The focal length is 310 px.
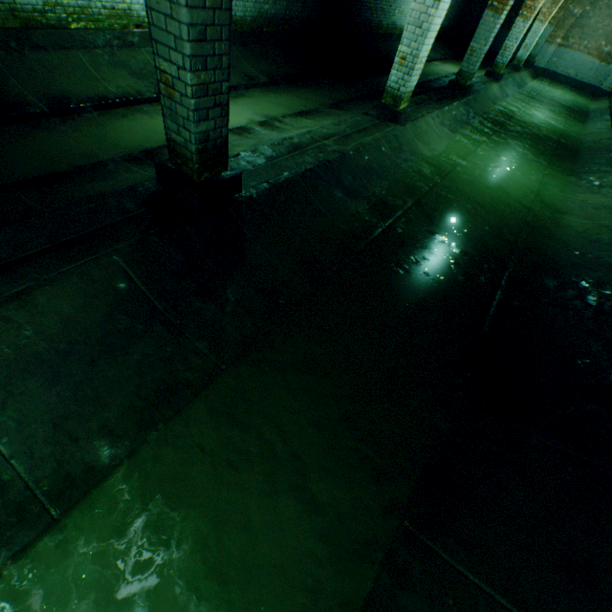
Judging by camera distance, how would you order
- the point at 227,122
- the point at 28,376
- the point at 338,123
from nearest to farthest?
the point at 28,376 < the point at 227,122 < the point at 338,123

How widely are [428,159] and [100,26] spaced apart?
6.68 m

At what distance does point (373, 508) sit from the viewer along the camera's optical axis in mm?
2160

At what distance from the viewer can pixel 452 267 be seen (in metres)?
4.24

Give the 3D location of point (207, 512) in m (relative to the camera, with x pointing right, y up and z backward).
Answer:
(-0.63, -1.32, -1.96)

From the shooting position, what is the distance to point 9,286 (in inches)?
85.7

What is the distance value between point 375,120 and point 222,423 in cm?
630

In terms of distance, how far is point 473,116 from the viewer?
29.6ft

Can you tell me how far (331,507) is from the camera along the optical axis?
6.93 ft

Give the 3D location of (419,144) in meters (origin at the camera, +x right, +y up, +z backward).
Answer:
(2.37, 3.37, -6.40)

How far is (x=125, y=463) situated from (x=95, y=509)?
0.27 meters

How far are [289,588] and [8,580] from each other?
150cm

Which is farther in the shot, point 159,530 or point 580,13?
point 580,13

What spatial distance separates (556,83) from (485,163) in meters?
18.3

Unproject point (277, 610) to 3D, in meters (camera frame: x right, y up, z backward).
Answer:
(-0.16, -1.73, -1.74)

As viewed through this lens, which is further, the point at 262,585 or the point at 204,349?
the point at 204,349

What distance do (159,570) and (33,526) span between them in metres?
0.72

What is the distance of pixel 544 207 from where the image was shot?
19.3 feet

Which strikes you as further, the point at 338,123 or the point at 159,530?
the point at 338,123

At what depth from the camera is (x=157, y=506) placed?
1.93 meters

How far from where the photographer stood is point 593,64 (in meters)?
17.1

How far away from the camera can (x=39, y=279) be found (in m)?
2.26

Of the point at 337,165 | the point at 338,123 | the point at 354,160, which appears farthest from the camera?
the point at 338,123
